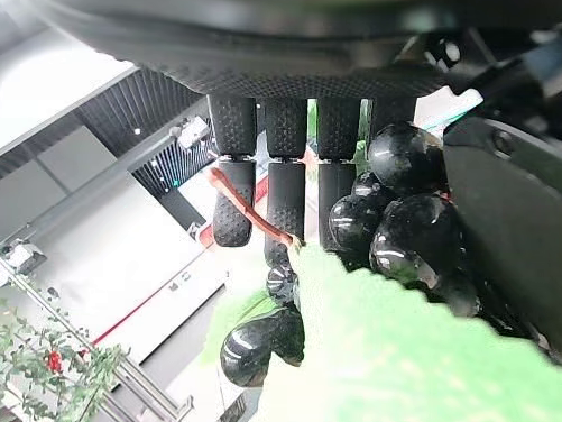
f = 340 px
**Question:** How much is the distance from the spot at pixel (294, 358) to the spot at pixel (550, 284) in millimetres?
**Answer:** 71 millimetres.

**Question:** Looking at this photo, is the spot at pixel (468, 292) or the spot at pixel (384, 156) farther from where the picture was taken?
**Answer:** The spot at pixel (384, 156).

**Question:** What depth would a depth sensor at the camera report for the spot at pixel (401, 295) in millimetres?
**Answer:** 80 millimetres.

